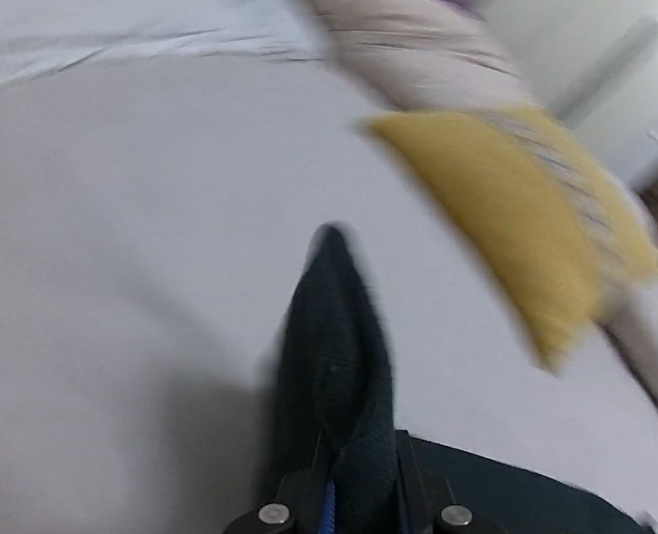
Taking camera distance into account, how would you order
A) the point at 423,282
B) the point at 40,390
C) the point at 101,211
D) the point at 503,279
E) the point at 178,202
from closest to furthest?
1. the point at 40,390
2. the point at 101,211
3. the point at 178,202
4. the point at 423,282
5. the point at 503,279

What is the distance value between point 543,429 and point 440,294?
0.171 m

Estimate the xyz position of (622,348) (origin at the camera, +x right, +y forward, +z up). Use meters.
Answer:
(0.610, 0.627, -0.143)

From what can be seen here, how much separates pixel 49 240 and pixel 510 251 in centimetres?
45.6

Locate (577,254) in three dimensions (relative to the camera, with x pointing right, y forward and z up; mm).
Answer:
(321, 434, 29)

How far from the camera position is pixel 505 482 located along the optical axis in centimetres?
22.2

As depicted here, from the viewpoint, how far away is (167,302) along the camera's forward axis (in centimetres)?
20.1

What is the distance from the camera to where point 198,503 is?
0.455 feet

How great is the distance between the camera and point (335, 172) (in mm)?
407

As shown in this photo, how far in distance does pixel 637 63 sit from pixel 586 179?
1.820m

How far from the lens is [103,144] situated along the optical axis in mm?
255

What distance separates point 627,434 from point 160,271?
0.649 metres

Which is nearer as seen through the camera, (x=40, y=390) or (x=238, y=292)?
(x=40, y=390)

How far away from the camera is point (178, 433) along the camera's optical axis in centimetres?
15.7

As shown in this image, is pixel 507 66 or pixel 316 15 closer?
pixel 316 15

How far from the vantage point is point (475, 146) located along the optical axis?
49.3cm

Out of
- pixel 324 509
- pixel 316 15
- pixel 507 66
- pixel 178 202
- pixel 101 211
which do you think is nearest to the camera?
pixel 324 509

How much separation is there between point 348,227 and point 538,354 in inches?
10.60

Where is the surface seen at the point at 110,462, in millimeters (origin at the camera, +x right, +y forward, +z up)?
(-96, 130, -77)

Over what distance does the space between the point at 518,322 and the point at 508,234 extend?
0.109 meters

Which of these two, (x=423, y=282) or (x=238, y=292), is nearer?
(x=238, y=292)

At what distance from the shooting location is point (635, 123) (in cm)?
152.3

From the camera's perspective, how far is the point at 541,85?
1722 millimetres
